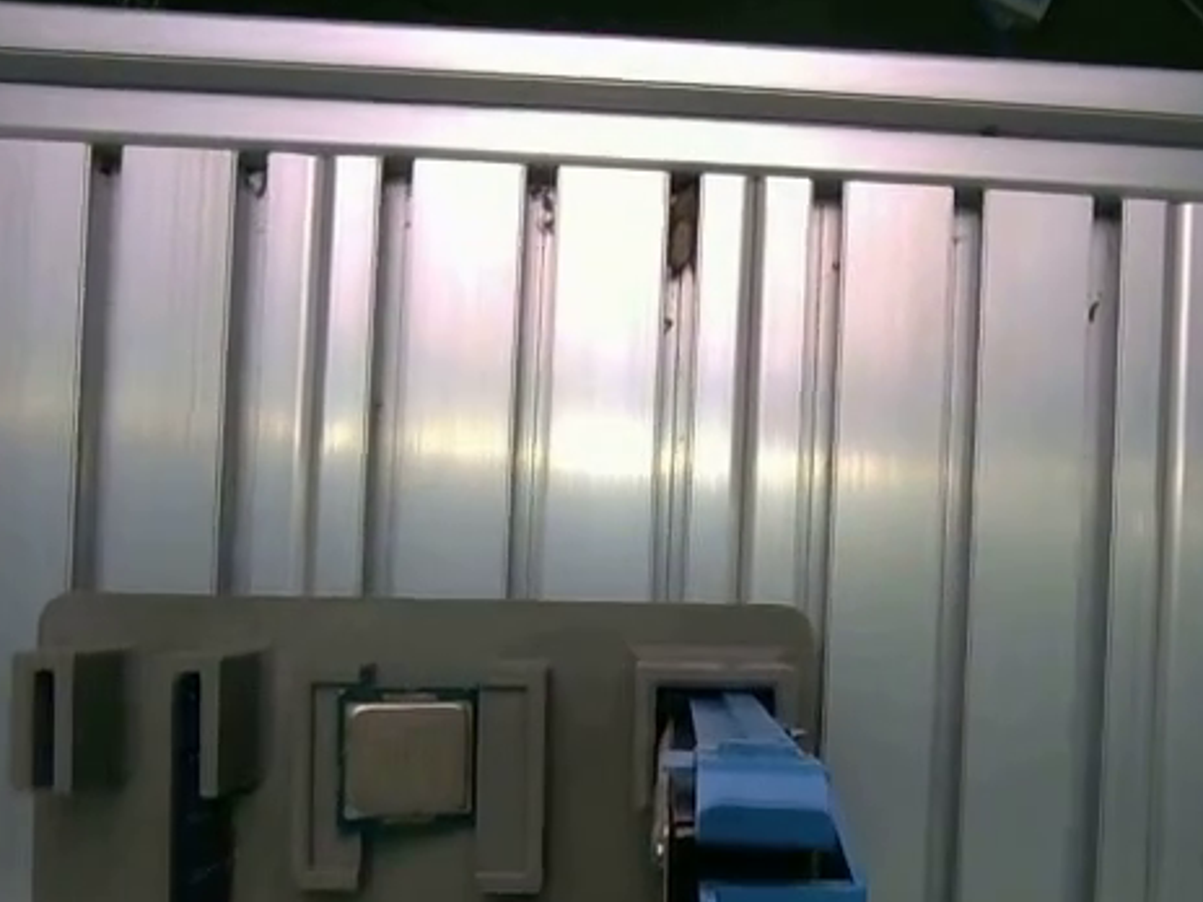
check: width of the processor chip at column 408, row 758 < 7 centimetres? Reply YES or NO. YES
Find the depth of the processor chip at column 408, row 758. 266 millimetres
